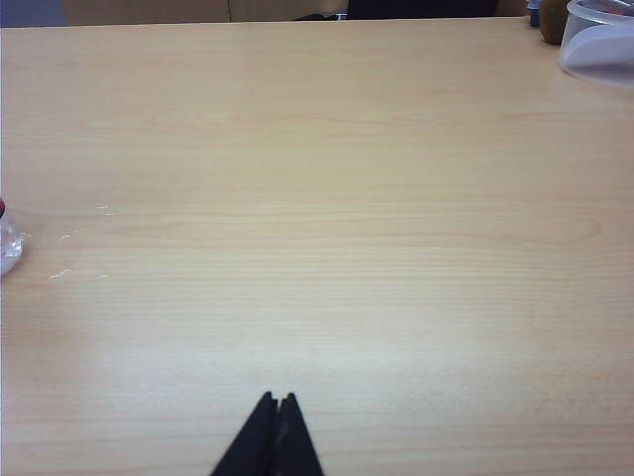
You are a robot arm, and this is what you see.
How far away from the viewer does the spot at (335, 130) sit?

46.3 cm.

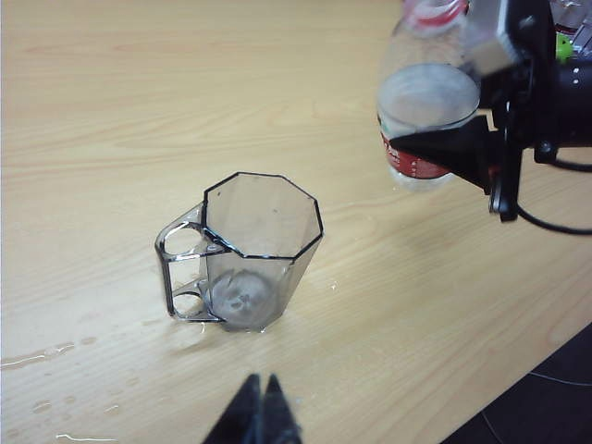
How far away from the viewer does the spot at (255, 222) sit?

31.4 cm.

